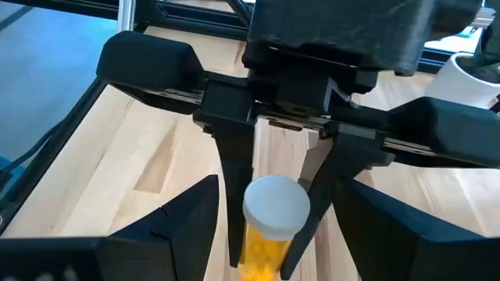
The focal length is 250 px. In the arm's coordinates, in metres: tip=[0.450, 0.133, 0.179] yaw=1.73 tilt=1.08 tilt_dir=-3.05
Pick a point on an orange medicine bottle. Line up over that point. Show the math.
Orange medicine bottle: pixel (276, 205)
Going straight down, the gripper lands at: (279, 184)
Offset right in the image: about -0.003 m
Offset up in the image: about -0.011 m
Image right, in the arm's axes = (cos(yaw), sin(yaw)) = (cos(1.73), sin(1.73)) = (-0.159, 0.987)
Image up, in the arm's axes = (-sin(yaw), cos(yaw)) = (-0.987, -0.159)
Move = offset right * image right + offset up * image up = -0.003 * (-0.159, 0.987) + (-0.011) * (-0.987, -0.159) = (0.011, -0.001) m
New position = tip + move = (0.450, 0.133) + (0.011, -0.001) = (0.461, 0.132) m
Distance to move = sqrt(0.011^2 + (-0.001)^2) = 0.011 m
Lined up before the move (within 0.02 m)? 0.011 < 0.02, so yes
